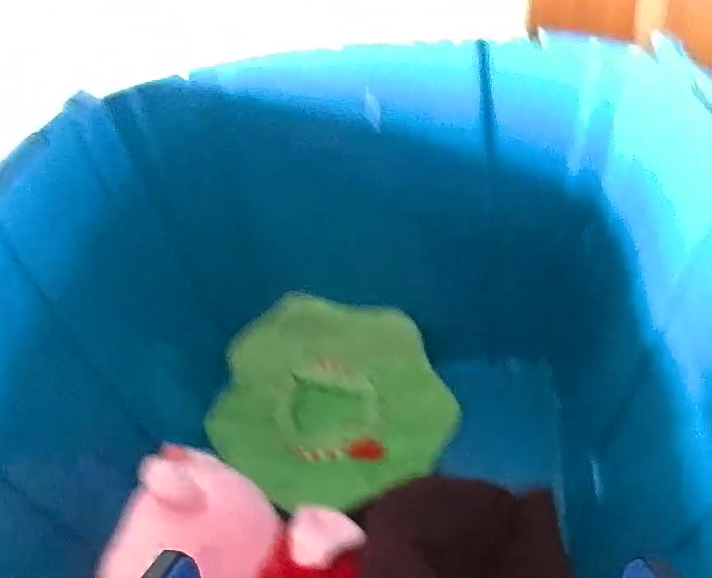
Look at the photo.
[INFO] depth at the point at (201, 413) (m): 0.402
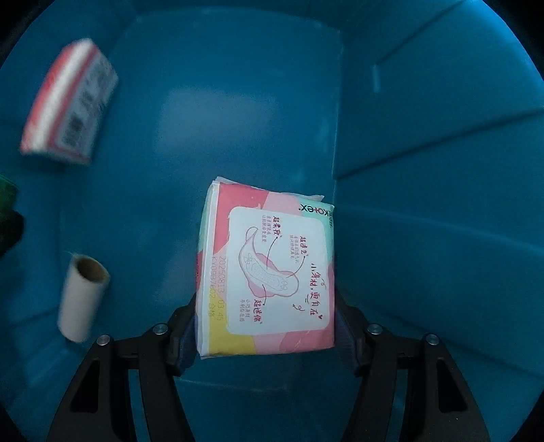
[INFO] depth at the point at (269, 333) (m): 0.080
